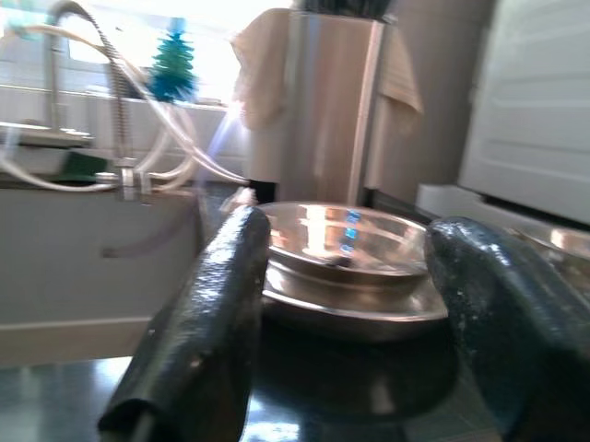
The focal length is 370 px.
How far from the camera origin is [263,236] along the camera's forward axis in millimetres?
86

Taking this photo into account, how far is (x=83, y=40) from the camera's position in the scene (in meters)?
0.491

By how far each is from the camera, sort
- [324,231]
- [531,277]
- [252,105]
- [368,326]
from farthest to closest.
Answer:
[252,105]
[324,231]
[368,326]
[531,277]

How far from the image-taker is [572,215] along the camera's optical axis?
0.437 m

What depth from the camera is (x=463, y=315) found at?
7.8 centimetres

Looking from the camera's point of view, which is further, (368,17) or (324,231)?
(368,17)

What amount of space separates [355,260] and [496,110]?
41.5 cm

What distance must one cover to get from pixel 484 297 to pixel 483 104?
1.927ft

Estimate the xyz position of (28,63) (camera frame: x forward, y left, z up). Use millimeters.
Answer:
(513, 373, 211)

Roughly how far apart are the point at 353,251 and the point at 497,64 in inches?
17.55

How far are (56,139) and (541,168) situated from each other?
0.652m

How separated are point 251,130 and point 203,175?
4.31 inches

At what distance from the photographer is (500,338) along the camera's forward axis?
6.7 centimetres

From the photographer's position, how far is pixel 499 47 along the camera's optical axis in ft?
1.798

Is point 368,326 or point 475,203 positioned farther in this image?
point 475,203

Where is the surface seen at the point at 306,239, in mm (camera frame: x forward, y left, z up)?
(282, -7, -18)

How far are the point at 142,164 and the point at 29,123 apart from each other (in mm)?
166

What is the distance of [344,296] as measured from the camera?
0.202m

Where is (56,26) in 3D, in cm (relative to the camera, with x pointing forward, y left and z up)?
(48.3, 31.4, 24.8)

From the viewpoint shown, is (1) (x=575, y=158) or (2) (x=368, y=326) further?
(1) (x=575, y=158)

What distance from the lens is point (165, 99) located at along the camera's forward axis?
18.25 inches

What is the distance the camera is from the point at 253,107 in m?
0.494

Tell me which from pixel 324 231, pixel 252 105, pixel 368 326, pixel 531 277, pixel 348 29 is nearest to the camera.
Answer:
pixel 531 277
